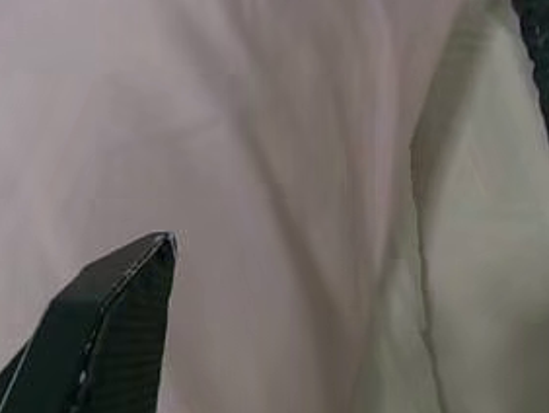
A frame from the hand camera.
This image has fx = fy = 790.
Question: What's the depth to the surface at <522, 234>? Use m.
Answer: Roughly 0.362 meters.

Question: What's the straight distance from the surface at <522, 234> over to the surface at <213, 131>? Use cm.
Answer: I get 21.5 centimeters.

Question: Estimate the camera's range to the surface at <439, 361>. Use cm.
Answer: Its depth is about 34.6 centimeters.

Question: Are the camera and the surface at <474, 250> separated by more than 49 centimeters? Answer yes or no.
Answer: No

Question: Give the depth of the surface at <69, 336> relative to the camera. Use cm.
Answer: 8.5 centimeters or so.

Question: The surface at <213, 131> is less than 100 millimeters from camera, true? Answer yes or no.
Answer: No

